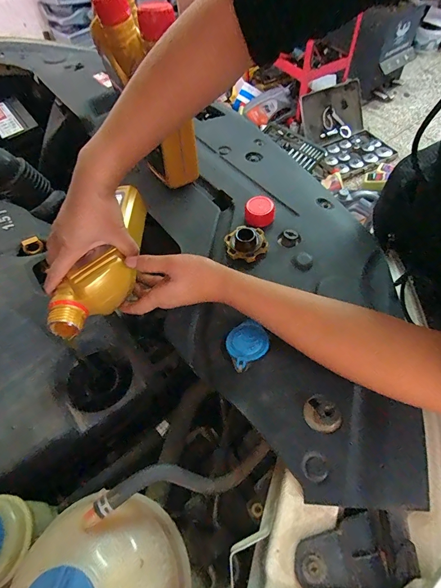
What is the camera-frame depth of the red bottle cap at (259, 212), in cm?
51.5
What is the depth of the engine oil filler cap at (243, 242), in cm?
48.3
